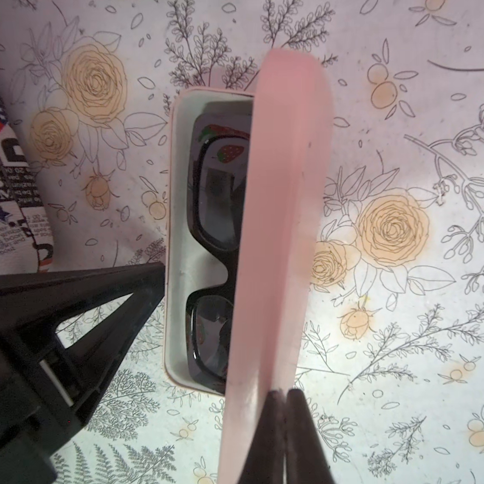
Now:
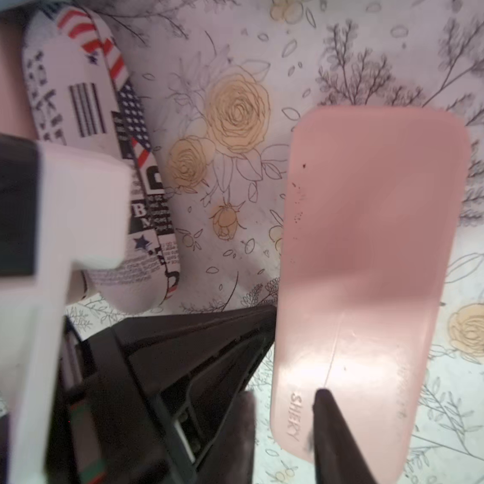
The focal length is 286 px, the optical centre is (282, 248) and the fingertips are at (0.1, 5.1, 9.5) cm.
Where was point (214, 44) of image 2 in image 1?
[63, 15]
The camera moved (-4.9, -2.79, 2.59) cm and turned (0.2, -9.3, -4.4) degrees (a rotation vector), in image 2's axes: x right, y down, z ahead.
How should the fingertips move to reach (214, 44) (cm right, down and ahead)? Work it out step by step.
In image 1: (63, 15)
Lens distortion: small
With the camera's turn undone = (63, 15) rotated by (-0.2, 9.3, 4.4) degrees = (145, 26)
Disparity in x = 145 − 214 = -69 px
Pixels from centre = 145 − 282 = -137 px
Depth = (focal length × move right − pixels from centre × move ahead) ÷ disparity = (286 × (-4.9) − (-137) × 2.59) ÷ (-69) = (-1401.4 − (-354.83)) ÷ (-69) = -1046.57 ÷ (-69) = 15.2 cm
Right of the camera ≈ -3.6 cm
Down from the camera ≈ -10.1 cm
From the fingertips = (right, down, depth) − fingertips = (-3.6, -10.1, 15.2) − (0.1, 5.1, 9.5) = (-3.7, -15.2, 5.7) cm
Between the fingers? no
